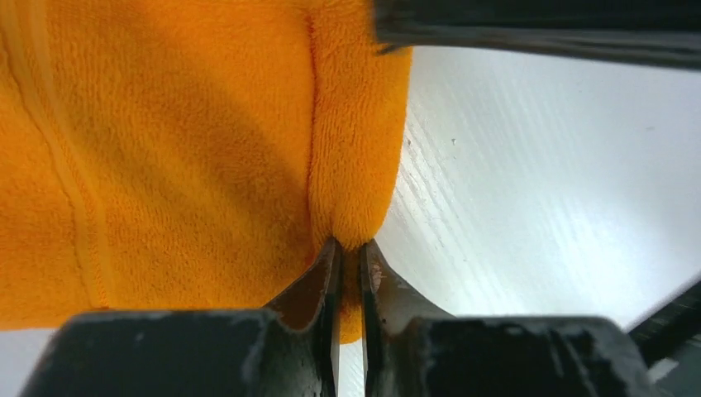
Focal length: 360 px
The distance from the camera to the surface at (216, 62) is 0.12 m.
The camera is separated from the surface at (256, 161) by 0.14 m.
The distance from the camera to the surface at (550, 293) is 0.19 m.
